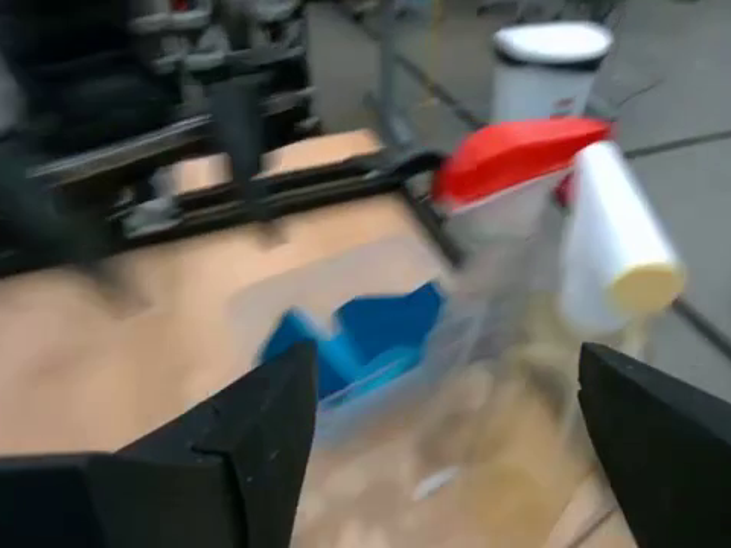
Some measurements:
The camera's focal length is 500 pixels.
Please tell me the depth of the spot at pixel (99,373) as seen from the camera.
It's about 47.7 centimeters away.
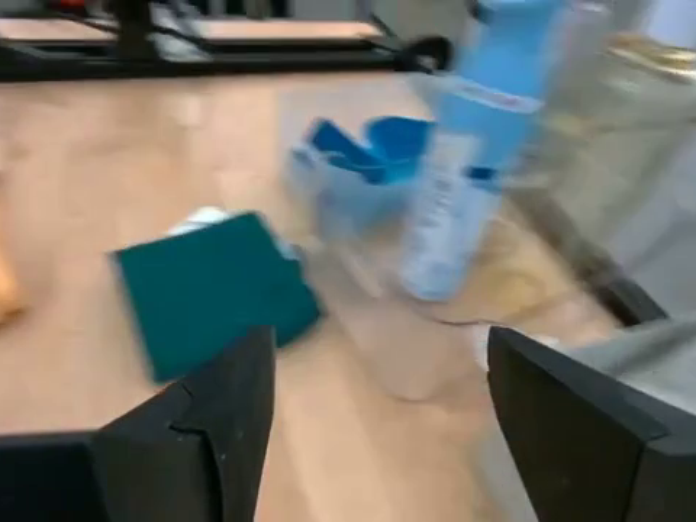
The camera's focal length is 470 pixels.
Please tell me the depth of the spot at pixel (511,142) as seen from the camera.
It's about 28.3 centimeters away.
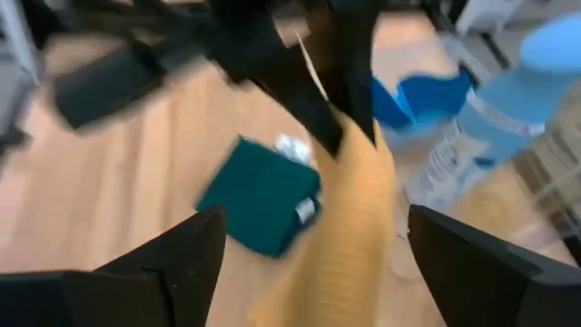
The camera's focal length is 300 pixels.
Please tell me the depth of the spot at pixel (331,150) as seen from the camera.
It's about 13.0 centimeters away.
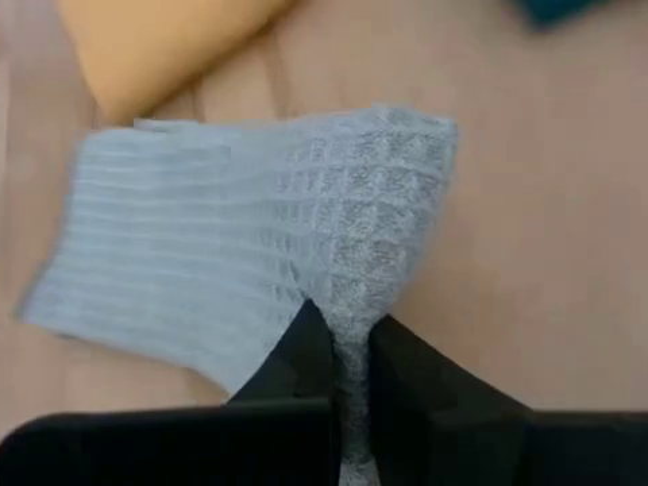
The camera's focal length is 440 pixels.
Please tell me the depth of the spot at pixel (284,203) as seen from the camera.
It's about 11.0 centimeters away.
